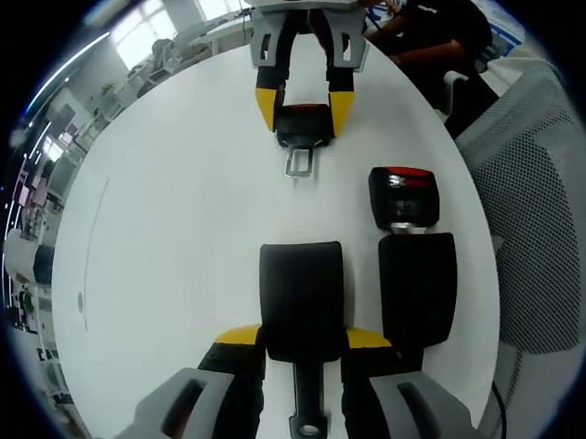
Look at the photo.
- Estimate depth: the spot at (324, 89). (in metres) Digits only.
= 0.217
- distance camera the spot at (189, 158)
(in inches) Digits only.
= 8.1
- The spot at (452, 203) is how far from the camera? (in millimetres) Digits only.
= 137
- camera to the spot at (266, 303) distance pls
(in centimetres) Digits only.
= 10.4
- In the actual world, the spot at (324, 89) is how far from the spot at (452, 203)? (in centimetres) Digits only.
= 20.5
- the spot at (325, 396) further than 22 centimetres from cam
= no
